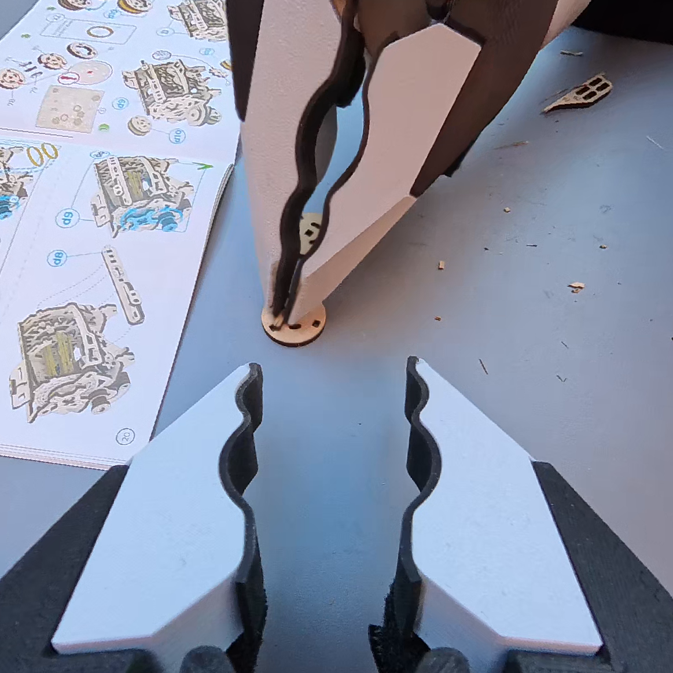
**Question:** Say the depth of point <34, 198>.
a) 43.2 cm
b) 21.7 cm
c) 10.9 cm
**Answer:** b

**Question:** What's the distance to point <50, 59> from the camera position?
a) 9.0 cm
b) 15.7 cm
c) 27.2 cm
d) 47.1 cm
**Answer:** c

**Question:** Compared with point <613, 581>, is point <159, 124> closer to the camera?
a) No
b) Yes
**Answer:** a

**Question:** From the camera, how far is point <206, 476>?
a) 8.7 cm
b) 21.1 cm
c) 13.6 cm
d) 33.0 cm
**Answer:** a

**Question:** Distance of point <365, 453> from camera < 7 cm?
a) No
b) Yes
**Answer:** a

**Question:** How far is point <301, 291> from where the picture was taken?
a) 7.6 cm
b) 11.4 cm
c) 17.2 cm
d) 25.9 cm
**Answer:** c

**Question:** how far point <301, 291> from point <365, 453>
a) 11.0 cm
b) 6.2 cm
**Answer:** b

